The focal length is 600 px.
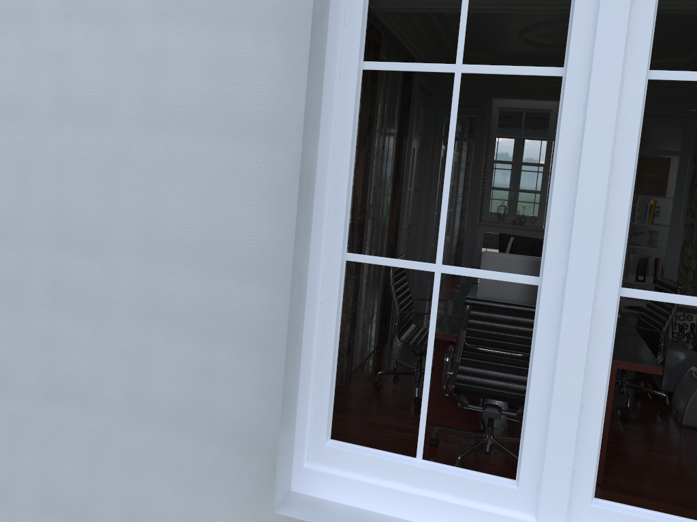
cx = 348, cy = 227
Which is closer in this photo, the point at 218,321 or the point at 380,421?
the point at 218,321

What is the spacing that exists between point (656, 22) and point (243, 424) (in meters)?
4.40

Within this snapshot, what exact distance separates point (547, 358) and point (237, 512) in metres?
1.17

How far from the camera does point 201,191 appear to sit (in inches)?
78.3

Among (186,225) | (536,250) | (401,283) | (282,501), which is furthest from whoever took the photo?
(536,250)

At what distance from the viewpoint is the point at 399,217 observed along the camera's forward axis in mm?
5900

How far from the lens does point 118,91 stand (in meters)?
2.06

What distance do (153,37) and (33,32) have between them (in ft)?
1.63

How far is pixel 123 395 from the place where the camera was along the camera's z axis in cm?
213

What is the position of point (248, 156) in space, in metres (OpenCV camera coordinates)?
(-0.32, -0.23, 1.93)

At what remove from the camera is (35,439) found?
2.26 metres

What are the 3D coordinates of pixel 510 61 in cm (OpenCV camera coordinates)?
(176, -180, 654)

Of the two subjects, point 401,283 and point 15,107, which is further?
point 401,283

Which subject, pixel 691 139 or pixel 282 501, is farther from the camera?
pixel 691 139

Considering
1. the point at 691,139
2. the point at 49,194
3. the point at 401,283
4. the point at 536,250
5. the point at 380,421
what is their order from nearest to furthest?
the point at 49,194 < the point at 380,421 < the point at 401,283 < the point at 536,250 < the point at 691,139

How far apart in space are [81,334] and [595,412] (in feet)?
5.62

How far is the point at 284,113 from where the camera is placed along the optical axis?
1.89 m

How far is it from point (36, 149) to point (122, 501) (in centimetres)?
131

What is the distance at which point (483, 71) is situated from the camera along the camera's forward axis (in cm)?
161

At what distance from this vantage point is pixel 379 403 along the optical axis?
14.4 ft

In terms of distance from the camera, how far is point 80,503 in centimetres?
221

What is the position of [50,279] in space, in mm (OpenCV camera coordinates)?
(-1083, 191, 2193)

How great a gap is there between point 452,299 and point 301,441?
3.08 m
